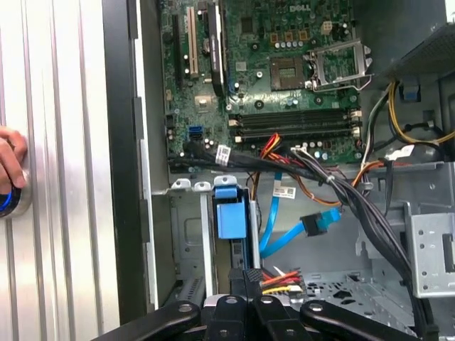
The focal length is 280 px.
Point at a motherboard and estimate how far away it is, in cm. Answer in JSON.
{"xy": [257, 69], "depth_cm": 35.9}
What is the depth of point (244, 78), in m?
0.359
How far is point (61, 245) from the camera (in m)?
0.382
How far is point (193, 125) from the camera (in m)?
0.359
